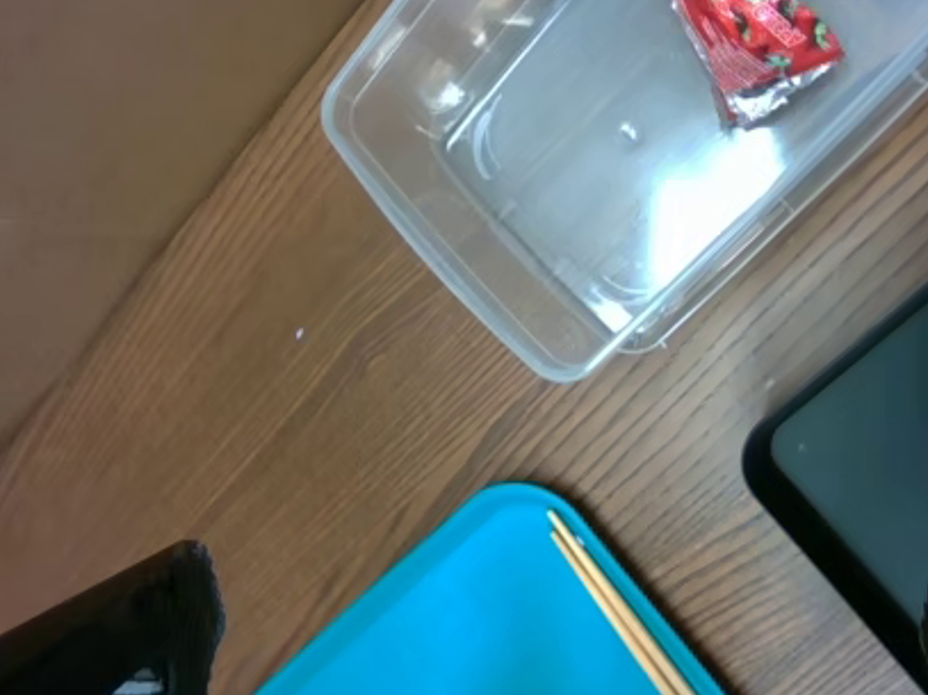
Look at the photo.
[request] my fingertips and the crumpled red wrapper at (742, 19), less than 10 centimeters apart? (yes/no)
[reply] No
